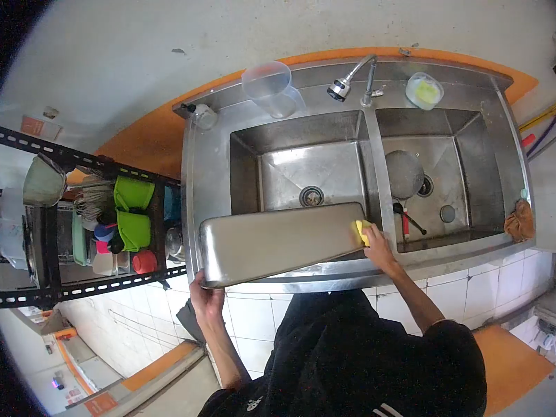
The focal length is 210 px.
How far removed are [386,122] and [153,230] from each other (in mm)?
1099

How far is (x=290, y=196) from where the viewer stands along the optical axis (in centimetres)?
101.0

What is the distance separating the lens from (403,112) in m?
0.814

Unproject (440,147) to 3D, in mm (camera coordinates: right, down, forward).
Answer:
(784, -307, 790)

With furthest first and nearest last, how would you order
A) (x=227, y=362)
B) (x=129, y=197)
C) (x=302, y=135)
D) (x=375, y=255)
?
(x=302, y=135) > (x=129, y=197) > (x=375, y=255) > (x=227, y=362)

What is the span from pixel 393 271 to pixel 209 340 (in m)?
0.475

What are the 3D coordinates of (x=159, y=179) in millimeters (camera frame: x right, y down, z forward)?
(-476, -116, 750)

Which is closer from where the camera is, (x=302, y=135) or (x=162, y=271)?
(x=162, y=271)

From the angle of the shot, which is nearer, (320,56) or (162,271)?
(320,56)

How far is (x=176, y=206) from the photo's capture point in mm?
787

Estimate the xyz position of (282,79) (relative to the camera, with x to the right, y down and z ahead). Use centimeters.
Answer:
(0.3, -44.6, 64.2)

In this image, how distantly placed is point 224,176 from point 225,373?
622 mm

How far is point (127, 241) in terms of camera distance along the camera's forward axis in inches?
23.58

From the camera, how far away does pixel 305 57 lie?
0.549m

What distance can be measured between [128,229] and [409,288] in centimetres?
87.6

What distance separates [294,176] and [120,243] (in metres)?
0.802

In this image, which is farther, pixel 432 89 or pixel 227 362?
pixel 432 89

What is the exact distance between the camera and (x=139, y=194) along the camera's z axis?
2.248 ft

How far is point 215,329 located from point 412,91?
0.910 meters

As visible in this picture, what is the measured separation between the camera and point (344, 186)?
926 millimetres

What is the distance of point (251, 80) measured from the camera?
641 millimetres

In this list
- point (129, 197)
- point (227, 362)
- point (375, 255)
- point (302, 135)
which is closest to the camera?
point (227, 362)

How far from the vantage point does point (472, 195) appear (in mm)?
689
